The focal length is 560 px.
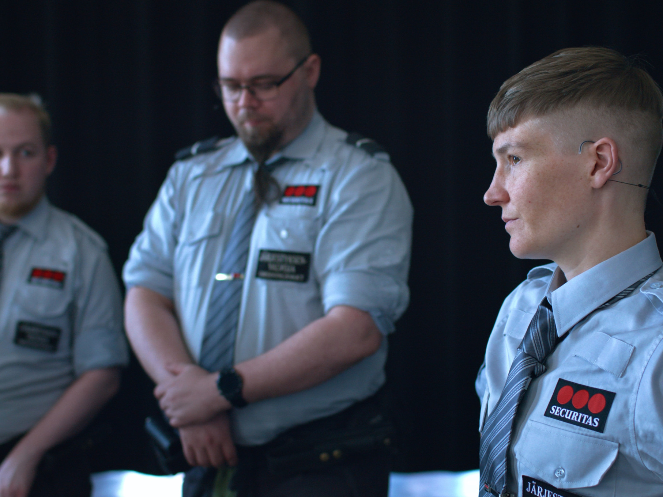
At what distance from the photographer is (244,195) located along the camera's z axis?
64.0 inches

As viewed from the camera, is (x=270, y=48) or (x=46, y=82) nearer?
(x=270, y=48)

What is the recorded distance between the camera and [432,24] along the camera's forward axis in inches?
87.1

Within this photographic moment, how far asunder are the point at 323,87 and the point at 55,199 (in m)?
1.19

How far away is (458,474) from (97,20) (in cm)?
240

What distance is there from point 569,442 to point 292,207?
98 cm

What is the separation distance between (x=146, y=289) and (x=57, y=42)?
131 centimetres

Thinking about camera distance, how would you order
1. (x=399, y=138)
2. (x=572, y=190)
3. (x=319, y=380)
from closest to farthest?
(x=572, y=190)
(x=319, y=380)
(x=399, y=138)

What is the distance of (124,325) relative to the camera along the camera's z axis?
81.8 inches

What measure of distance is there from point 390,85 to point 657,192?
122cm

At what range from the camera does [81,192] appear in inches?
93.5

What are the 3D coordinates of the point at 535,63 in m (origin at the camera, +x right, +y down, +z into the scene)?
(0.32, -0.29, 0.85)

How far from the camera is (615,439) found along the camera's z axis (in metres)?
0.70

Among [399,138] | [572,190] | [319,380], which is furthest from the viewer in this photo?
[399,138]

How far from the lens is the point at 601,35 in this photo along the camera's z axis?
7.21 feet

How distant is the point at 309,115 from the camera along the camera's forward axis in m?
1.65

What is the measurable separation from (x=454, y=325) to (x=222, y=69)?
1.33 meters

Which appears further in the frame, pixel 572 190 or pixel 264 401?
pixel 264 401

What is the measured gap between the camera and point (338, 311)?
1.38m

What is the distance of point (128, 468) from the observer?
91.4 inches

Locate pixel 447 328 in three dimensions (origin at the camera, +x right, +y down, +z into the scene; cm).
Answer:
(47, 33, 225)

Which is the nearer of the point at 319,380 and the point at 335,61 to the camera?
the point at 319,380

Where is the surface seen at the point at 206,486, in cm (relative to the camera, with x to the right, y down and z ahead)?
(-32, 61, 147)
